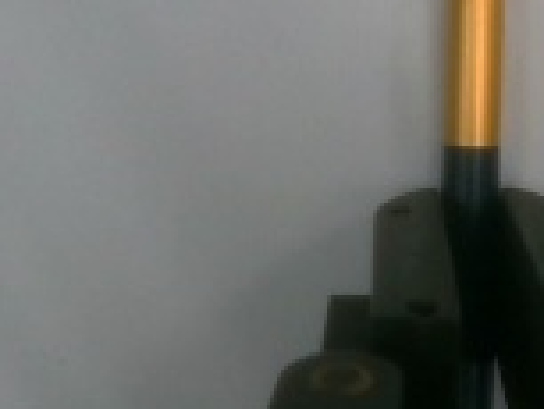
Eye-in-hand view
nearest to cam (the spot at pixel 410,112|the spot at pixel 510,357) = spot at pixel 510,357
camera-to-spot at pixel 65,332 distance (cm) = 12.4
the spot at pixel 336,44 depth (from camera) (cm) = 10.9
